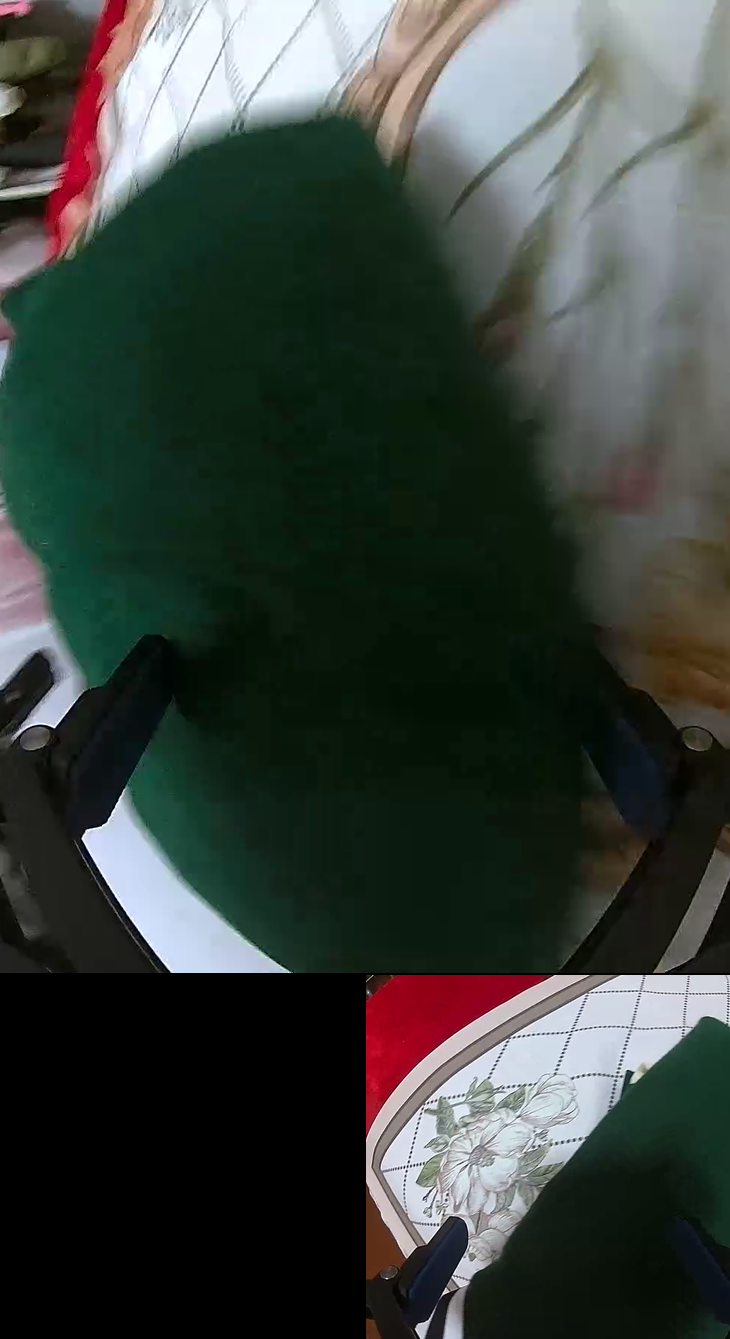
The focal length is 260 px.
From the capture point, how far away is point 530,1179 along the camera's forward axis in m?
0.230

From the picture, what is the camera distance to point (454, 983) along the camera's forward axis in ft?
0.953

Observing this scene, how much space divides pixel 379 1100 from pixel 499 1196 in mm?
213

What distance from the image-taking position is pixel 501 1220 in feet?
0.754

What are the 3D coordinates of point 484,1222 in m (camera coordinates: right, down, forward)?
(-0.061, 0.062, 0.233)

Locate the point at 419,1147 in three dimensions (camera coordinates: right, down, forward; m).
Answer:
(-0.139, -0.009, 0.255)

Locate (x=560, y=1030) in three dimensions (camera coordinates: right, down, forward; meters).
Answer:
(0.012, -0.132, 0.245)

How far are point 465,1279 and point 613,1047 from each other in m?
0.275

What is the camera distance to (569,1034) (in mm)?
243

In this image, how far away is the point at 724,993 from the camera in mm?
230

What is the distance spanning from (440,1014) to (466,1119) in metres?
0.167

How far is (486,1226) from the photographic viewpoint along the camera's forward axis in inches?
9.14

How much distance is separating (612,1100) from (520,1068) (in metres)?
0.097

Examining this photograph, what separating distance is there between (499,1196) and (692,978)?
0.360 metres

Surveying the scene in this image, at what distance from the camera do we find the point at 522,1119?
237mm

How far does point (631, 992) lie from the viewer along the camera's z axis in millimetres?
245

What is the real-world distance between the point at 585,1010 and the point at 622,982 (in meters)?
0.070

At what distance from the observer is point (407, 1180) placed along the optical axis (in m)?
0.255
